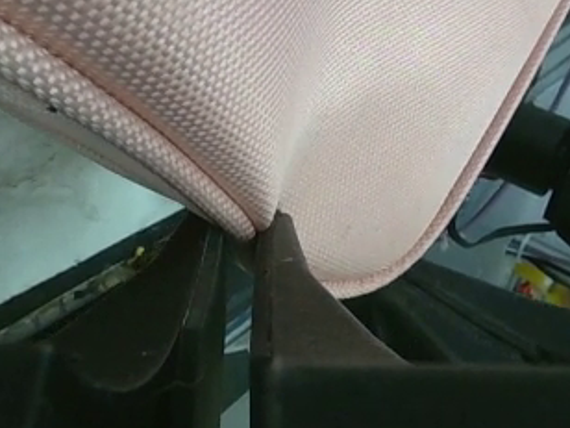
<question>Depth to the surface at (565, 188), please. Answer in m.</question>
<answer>0.515 m</answer>
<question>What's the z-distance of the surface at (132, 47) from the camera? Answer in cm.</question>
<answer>9.7 cm</answer>
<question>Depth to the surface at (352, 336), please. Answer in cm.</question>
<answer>8.4 cm</answer>
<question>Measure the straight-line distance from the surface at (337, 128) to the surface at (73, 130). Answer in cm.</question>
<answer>7.0 cm</answer>
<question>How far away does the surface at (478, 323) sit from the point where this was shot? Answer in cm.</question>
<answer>21.3 cm</answer>
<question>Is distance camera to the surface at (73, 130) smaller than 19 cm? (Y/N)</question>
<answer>Y</answer>
